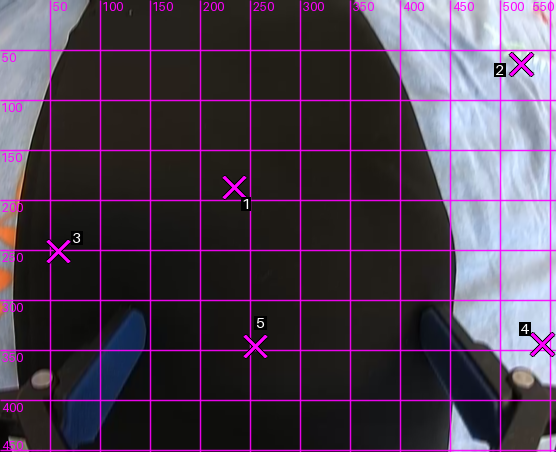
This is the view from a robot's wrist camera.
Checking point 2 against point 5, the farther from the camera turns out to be point 2.
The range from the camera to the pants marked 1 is 4.7 inches.
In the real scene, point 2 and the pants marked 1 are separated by 10.3 inches, point to point.
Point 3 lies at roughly 4.2 inches from the camera.
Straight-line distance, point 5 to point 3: 3.4 inches.
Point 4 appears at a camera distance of 4.8 inches.
